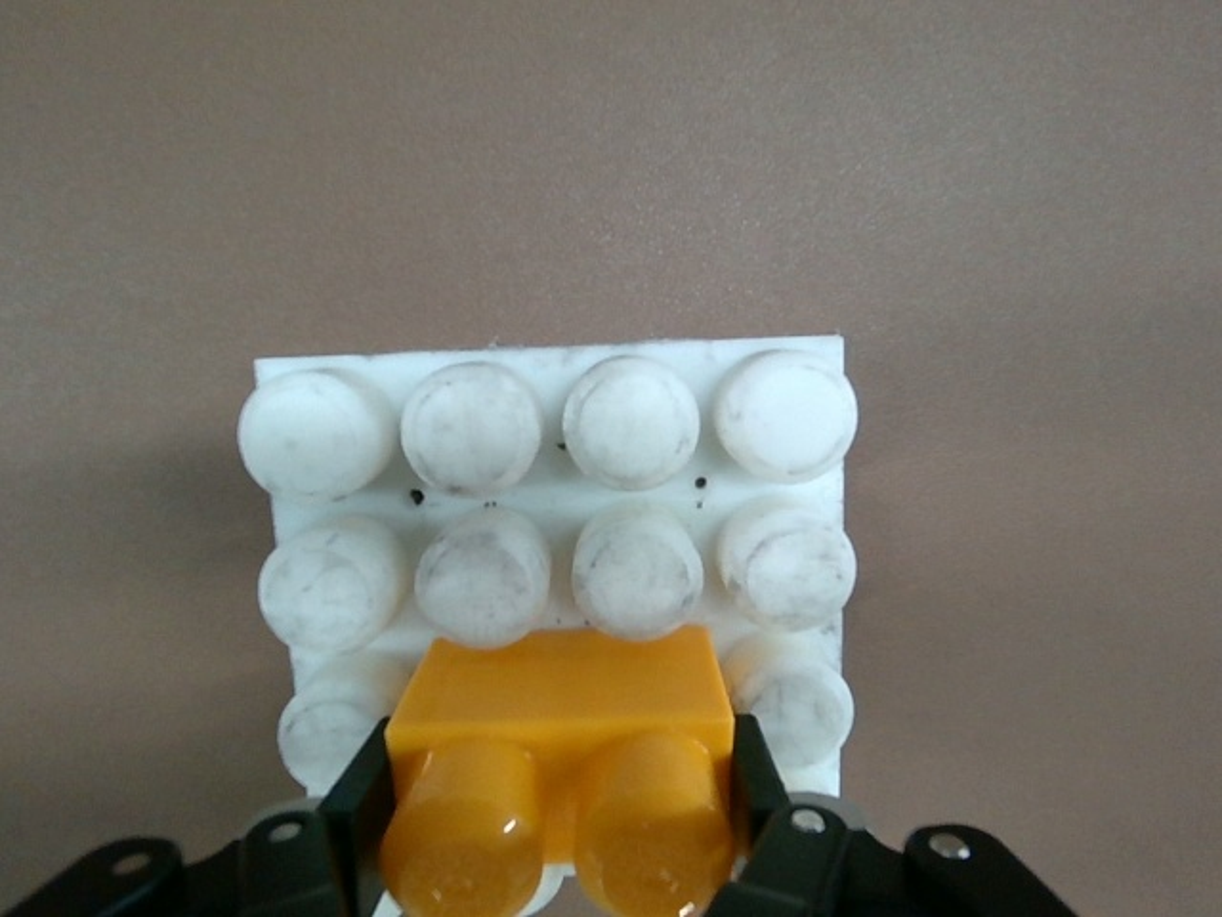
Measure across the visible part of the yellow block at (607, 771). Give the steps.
Real size: about 5.8 cm
Endpoints: (394, 771), (728, 771)
Size in pixels = 728 - 394 = 334 px
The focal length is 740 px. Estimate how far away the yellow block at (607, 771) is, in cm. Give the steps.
Depth = focal length * real size / size in pixels = 740 * 5.8 / 334 = 12.9 cm
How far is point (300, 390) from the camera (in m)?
0.133
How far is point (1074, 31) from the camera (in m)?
0.151
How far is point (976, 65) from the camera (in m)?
0.152
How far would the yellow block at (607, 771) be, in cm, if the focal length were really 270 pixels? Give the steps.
Depth = focal length * real size / size in pixels = 270 * 5.8 / 334 = 4.7 cm
